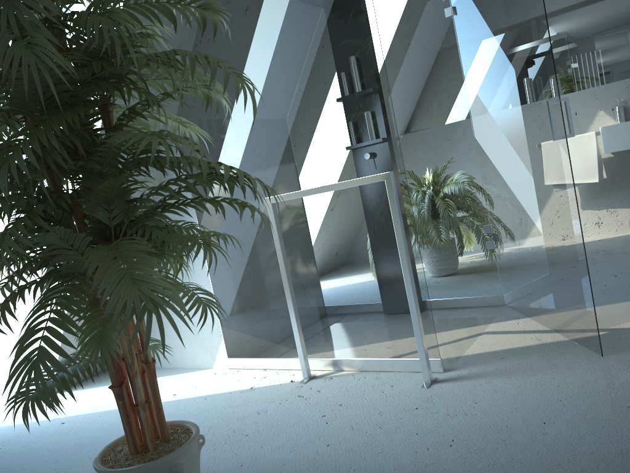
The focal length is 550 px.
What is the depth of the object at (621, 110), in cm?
433.4
